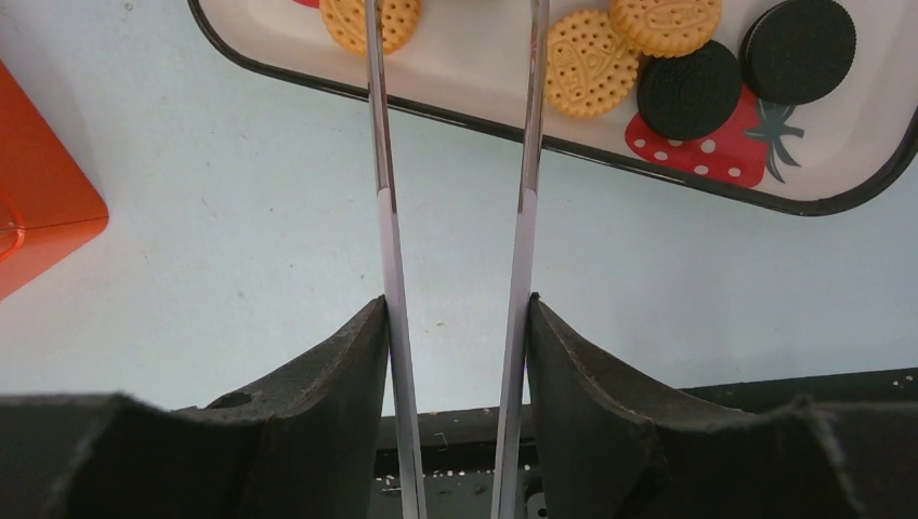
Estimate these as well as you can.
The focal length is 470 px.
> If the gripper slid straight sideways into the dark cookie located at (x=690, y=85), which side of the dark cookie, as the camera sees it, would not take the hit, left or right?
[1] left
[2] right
2
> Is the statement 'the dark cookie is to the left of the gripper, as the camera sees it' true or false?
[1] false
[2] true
1
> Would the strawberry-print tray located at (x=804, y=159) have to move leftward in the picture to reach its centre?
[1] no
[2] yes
2
